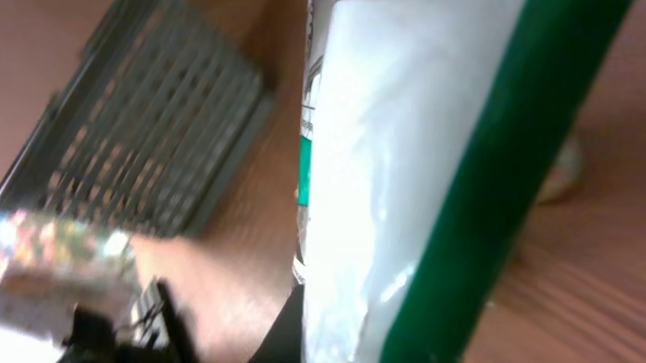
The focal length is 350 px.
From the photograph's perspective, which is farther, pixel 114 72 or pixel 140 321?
pixel 140 321

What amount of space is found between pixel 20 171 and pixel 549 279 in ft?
1.954

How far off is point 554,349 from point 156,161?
54.8 cm

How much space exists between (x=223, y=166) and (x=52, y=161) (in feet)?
0.801

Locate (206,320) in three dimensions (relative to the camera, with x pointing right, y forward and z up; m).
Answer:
(-0.170, 0.516, -0.202)

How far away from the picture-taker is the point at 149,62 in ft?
1.659

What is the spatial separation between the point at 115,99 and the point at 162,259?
13.54 inches

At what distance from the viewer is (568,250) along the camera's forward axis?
0.252 metres

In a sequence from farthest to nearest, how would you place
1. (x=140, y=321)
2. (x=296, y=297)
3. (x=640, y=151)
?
(x=140, y=321) → (x=640, y=151) → (x=296, y=297)

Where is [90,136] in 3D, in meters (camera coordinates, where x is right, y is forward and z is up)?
(-0.323, 0.488, 0.063)

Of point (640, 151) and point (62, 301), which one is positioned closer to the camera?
point (640, 151)

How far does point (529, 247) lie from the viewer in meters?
0.269

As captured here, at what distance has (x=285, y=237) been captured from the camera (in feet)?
1.553

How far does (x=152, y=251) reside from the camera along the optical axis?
0.752m

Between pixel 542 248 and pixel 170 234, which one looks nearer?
pixel 542 248

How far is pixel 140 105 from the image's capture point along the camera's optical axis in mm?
517

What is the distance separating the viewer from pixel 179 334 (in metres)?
0.547

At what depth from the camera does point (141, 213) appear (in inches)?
22.68

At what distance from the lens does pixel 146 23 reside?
1.606 ft

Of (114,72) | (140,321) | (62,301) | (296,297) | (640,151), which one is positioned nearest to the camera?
(296,297)

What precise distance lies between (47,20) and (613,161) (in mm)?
980

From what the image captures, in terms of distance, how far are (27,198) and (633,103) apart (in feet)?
2.198

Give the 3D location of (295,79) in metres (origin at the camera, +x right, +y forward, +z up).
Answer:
(-0.051, 0.650, 0.188)
